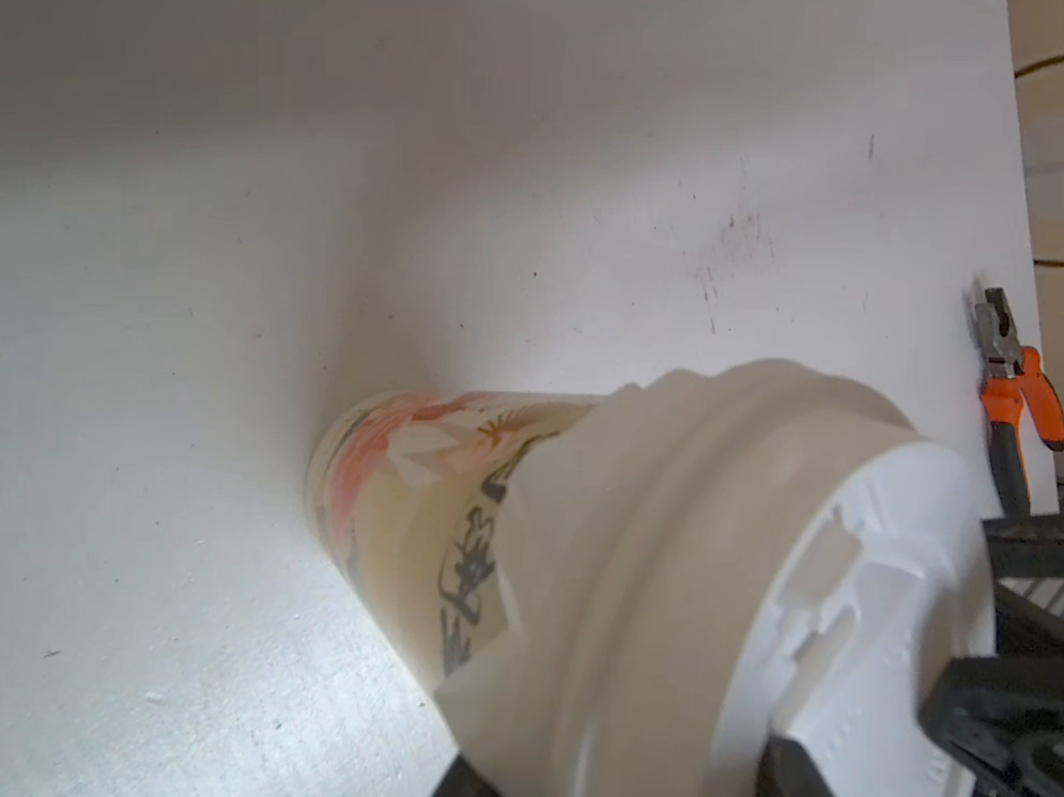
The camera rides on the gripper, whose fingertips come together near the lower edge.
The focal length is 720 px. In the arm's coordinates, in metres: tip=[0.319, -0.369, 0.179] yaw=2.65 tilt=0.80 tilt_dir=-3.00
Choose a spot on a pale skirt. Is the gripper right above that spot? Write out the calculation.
Pale skirt: at (497, 734)
Spot straight below the gripper: (632, 778)
Error right in the image ≈ -0.017 m
Error up in the image ≈ 0.009 m
Image right, in the arm's axes = (cos(yaw), sin(yaw)) = (cos(2.65), sin(2.65)) = (-0.882, 0.472)
Image up, in the arm's axes = (-sin(yaw), cos(yaw)) = (-0.472, -0.882)
Move = error right · image right + error up · image up = -0.017 · (-0.882, 0.472) + 0.009 · (-0.472, -0.882) = (0.011, -0.016) m
Target = tip + move = (0.319, -0.369) + (0.011, -0.016) = (0.330, -0.385) m
Distance to move = √(0.011² + (-0.016)²) = 0.019 m
Lined up (within 0.02 m)? 0.019 < 0.02, so yes
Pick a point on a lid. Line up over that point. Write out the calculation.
Lid: at (716, 579)
Spot straight below the gripper: (632, 778)
Error right in the image ≈ 0.001 m
Error up in the image ≈ 0.028 m
Image right, in the arm's axes = (cos(yaw), sin(yaw)) = (cos(2.65), sin(2.65)) = (-0.882, 0.472)
Image up, in the arm's axes = (-sin(yaw), cos(yaw)) = (-0.472, -0.882)
Move = error right · image right + error up · image up = 0.001 · (-0.882, 0.472) + 0.028 · (-0.472, -0.882) = (-0.014, -0.024) m
Target = tip + move = (0.319, -0.369) + (-0.014, -0.024) = (0.305, -0.393) m
Distance to move = √((-0.014)² + (-0.024)²) = 0.028 m
Already lined up (within 0.02 m)? 0.028 ≥ 0.02, so no
